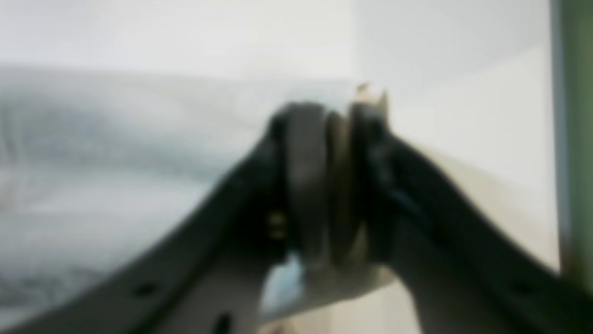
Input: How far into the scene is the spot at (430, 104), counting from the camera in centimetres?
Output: Approximately 19.4 cm
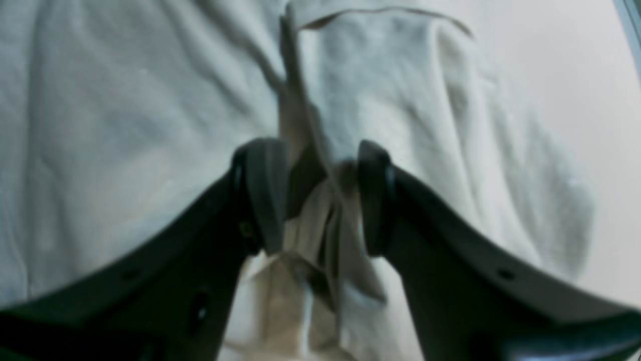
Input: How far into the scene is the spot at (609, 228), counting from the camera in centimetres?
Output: Approximately 28.5 cm
